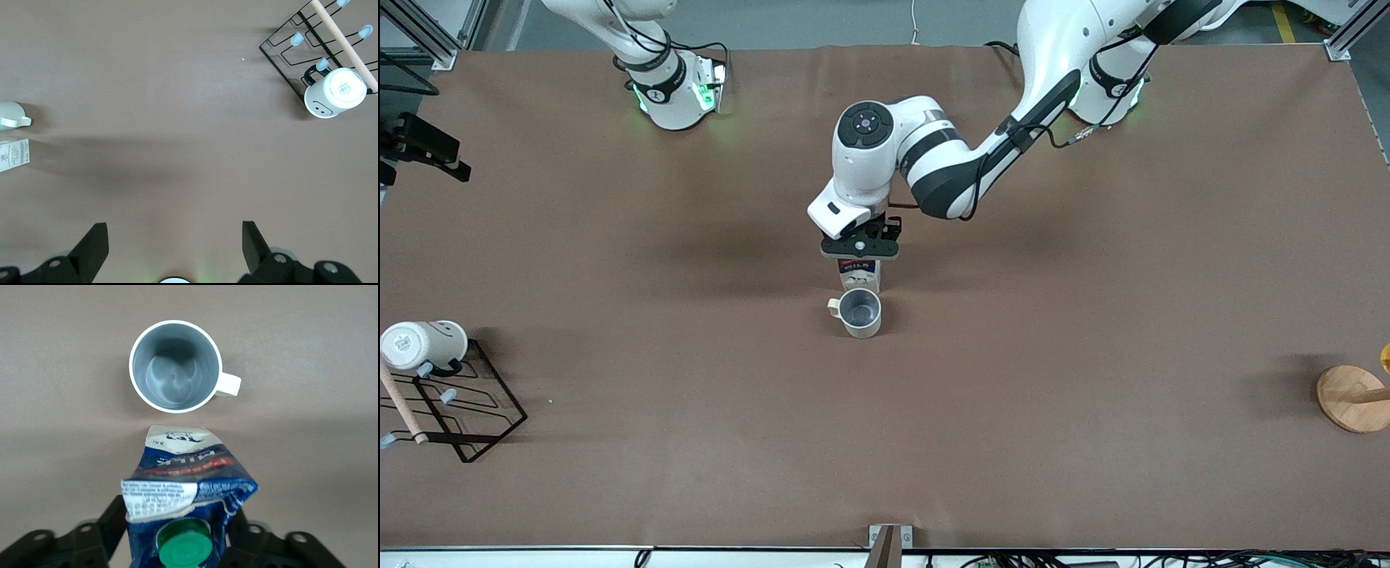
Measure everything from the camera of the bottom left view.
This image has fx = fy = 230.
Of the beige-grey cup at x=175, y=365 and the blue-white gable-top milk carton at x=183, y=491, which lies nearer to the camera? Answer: The blue-white gable-top milk carton.
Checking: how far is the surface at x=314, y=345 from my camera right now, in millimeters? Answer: 303 millimeters.
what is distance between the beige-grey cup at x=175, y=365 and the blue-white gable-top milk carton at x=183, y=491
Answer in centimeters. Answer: 20.9 centimeters.
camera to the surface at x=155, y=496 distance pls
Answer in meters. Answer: 0.113 meters.
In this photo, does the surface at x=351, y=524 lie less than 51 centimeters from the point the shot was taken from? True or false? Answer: True.
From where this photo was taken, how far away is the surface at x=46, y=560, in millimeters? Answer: 100 millimeters.
